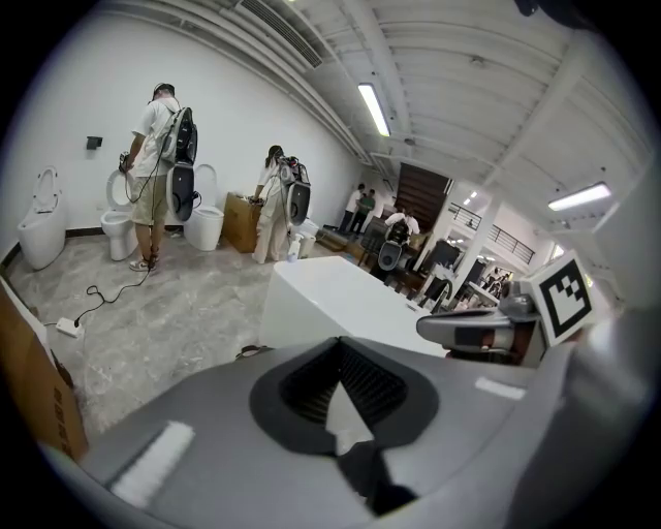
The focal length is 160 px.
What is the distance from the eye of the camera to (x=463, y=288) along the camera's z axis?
2807mm

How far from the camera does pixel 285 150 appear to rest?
7.389 feet

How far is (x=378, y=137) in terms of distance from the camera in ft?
9.164

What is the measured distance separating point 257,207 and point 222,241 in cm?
74.4

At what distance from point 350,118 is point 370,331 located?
11.696ft

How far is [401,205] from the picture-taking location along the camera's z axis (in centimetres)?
434.4

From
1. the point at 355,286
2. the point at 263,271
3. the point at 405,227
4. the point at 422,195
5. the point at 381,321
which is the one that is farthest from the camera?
the point at 422,195

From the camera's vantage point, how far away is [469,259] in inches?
97.83

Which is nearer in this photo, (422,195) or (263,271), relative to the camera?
(263,271)

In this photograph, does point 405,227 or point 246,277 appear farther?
point 405,227

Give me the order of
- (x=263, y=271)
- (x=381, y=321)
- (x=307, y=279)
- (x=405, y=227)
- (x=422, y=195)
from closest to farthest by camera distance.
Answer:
1. (x=381, y=321)
2. (x=307, y=279)
3. (x=263, y=271)
4. (x=405, y=227)
5. (x=422, y=195)

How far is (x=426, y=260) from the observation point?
3.241 metres

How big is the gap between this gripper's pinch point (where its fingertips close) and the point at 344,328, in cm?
47.9

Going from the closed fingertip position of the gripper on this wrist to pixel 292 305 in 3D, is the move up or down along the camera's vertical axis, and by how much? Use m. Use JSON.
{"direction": "down", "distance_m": 0.142}

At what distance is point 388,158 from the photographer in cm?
321.1

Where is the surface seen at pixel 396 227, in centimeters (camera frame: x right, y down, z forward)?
(92.4, -52.5, 220.9)

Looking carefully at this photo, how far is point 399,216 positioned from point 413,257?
4.612 feet

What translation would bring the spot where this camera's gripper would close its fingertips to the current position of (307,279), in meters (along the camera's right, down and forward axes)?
(-0.145, 0.031, 0.664)

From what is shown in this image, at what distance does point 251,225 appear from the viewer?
1.743 metres

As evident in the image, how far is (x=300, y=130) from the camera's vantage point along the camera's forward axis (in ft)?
7.287

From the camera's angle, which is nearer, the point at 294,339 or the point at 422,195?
the point at 294,339

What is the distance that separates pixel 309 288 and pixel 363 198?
435.7 centimetres

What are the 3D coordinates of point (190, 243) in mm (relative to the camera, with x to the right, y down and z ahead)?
(-1728, -235, 1469)

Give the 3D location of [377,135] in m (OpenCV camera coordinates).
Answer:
(0.932, -2.752, 2.749)

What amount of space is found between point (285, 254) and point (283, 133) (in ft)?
6.596

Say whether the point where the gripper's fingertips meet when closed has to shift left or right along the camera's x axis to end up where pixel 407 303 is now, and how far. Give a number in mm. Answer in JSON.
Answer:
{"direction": "right", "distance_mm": 511}

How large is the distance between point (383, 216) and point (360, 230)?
1.480 m
